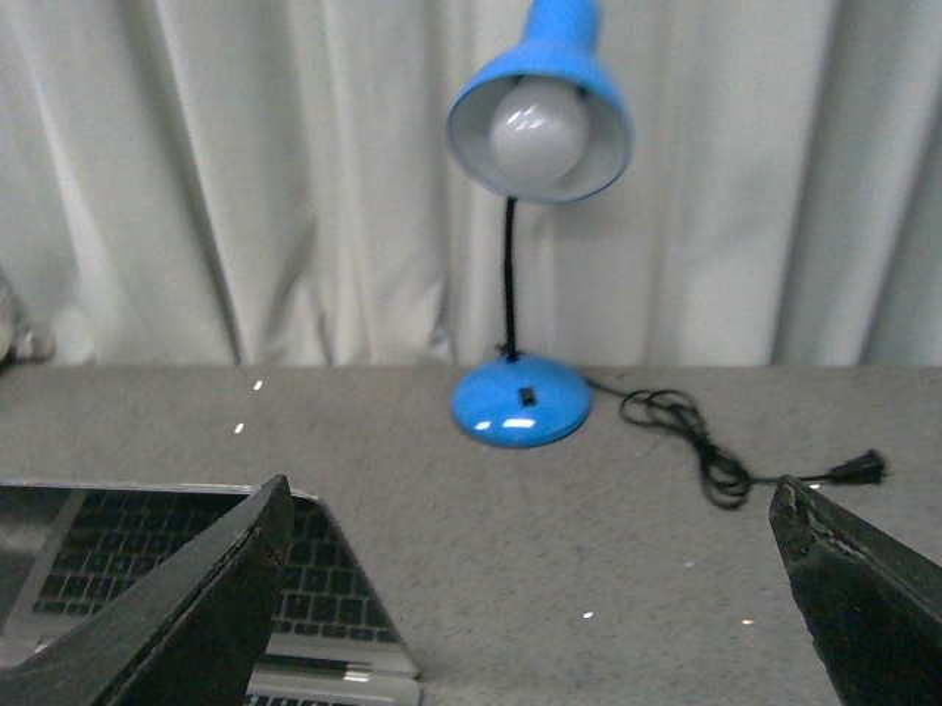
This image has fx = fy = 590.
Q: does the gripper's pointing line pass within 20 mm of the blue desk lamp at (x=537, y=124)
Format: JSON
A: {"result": false}
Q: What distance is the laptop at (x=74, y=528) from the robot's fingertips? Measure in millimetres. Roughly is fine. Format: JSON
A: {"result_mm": 273}
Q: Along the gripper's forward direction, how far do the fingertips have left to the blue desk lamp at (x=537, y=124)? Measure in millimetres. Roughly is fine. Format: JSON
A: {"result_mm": 344}
